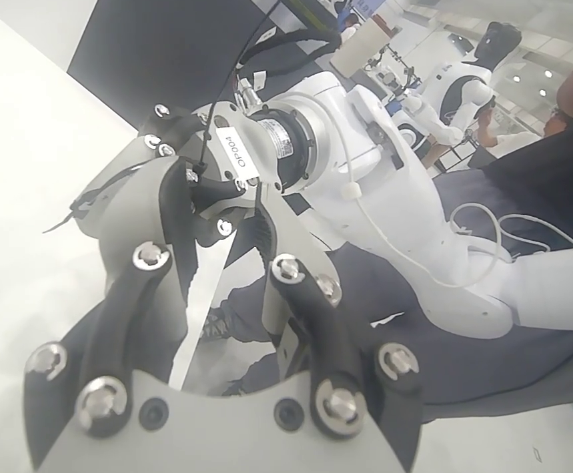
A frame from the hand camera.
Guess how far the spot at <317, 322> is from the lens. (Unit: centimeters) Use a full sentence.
The spot at <317, 322> has a depth from the camera of 8.1 cm.
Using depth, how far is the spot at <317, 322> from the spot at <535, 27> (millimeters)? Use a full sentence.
Between the spot at <317, 322> and the spot at <535, 27>, the distance is 6928 mm.
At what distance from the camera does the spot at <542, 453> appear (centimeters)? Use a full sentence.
The spot at <542, 453> lies at roughly 312.0 cm from the camera.
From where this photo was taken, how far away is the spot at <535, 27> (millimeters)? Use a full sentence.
Along the camera's viewing axis, the spot at <535, 27> is 4894 mm out.
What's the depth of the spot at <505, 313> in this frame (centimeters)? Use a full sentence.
The distance from the camera to the spot at <505, 313> is 40.1 cm.
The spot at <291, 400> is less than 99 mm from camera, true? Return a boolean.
true
